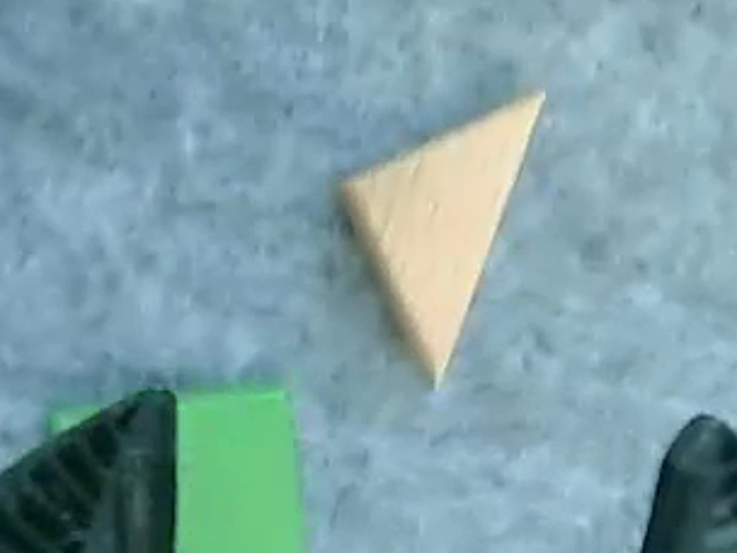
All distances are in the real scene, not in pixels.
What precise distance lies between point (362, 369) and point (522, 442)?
2.9cm

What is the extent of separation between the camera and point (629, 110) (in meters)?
0.183

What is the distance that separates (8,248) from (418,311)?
6.3cm

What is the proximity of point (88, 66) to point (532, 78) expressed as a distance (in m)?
0.071

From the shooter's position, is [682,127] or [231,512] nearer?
[231,512]

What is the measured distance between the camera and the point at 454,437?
181 mm

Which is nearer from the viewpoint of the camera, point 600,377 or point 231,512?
point 231,512

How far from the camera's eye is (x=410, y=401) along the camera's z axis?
0.179 meters

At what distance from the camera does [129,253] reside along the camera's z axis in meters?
0.166

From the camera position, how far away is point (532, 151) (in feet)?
0.588

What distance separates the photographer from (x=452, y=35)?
6.87 inches

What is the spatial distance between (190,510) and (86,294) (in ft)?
0.118

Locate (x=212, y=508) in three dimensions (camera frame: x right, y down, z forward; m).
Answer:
(-0.023, 0.035, 0.164)

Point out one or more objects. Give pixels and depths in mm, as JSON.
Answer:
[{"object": "green square", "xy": [221, 546], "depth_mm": 165}, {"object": "tan triangle", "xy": [447, 219], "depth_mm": 167}]

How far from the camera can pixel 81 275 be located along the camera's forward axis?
16.4cm

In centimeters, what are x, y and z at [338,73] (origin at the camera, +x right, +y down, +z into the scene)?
(-0.5, -3.2, 17.1)

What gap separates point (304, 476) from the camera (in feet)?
0.579
